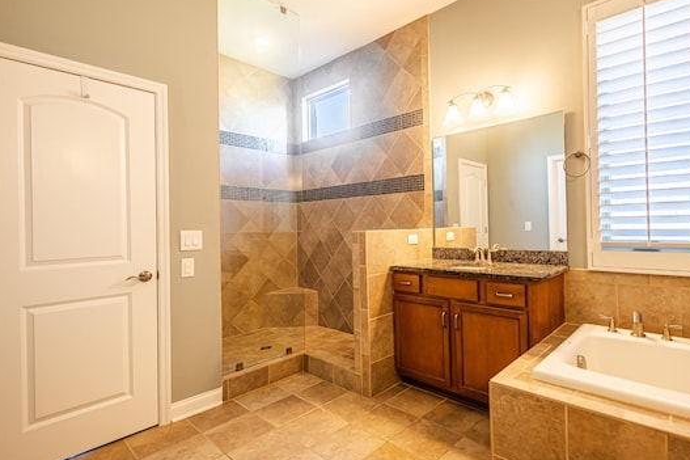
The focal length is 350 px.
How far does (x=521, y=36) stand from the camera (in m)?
2.47

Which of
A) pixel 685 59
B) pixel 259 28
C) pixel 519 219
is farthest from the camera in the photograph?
pixel 259 28

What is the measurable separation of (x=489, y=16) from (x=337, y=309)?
3.07 m

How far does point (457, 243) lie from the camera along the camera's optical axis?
115 inches

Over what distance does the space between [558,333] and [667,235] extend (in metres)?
0.83

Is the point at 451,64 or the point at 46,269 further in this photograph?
the point at 451,64

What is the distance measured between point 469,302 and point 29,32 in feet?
9.39

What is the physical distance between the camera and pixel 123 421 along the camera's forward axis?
2.22 metres

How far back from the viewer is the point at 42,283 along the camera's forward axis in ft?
6.48

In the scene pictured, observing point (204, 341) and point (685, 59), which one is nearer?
point (685, 59)

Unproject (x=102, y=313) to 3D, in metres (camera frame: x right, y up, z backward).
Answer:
(-1.36, -0.47, -2.15)

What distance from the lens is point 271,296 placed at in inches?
139

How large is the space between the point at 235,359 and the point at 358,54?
3155 mm

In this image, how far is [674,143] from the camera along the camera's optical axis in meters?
1.84

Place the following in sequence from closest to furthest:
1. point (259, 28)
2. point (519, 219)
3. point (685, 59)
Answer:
point (685, 59) → point (519, 219) → point (259, 28)

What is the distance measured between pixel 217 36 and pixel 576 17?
2.48m

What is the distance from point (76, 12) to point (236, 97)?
4.12 ft

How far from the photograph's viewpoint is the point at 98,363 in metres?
2.14

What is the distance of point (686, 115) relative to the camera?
5.87 feet

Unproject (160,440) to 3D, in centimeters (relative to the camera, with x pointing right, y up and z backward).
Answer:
(-106, -121, -219)

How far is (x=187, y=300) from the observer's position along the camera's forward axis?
2.47 meters

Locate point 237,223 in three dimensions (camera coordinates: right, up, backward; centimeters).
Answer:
(-94, 6, -324)
